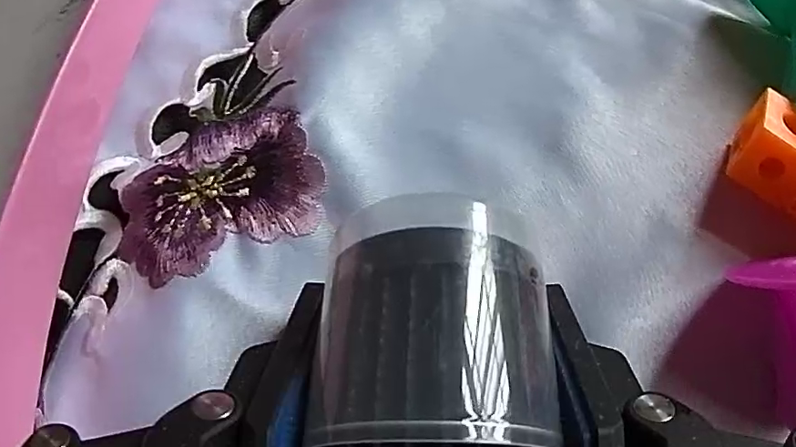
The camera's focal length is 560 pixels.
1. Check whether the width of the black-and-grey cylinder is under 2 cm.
no
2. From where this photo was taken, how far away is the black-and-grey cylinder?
8.3 cm
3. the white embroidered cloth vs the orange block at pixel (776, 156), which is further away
the white embroidered cloth
